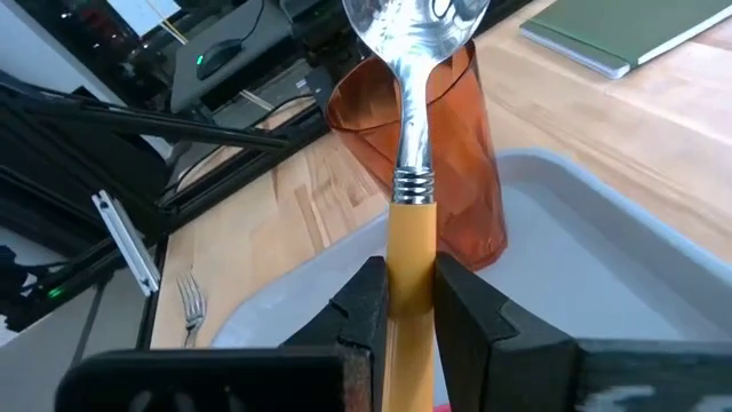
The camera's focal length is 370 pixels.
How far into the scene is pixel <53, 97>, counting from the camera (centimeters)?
About 41.7 cm from the camera.
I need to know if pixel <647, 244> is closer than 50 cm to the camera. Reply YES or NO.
YES
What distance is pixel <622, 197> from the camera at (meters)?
0.250 m.
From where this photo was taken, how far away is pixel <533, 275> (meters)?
Pixel <533, 275> sits about 0.264 m away.
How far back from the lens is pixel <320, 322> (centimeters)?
Roughly 6.6 cm.
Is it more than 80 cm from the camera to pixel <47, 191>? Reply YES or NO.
NO
